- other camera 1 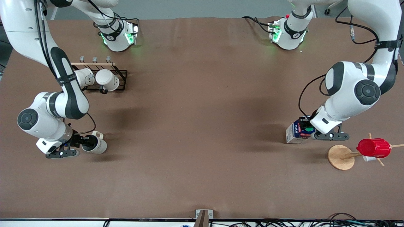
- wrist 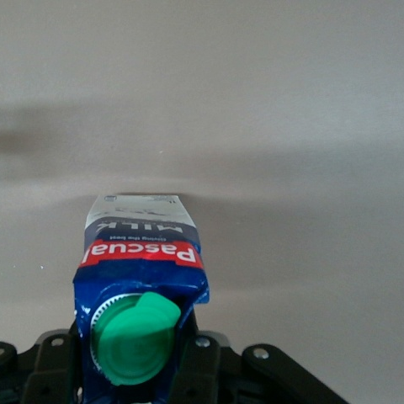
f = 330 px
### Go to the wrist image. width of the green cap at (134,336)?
Approx. 3.1 centimeters.

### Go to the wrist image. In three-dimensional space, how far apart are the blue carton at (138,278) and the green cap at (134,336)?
Approx. 2.1 centimeters.

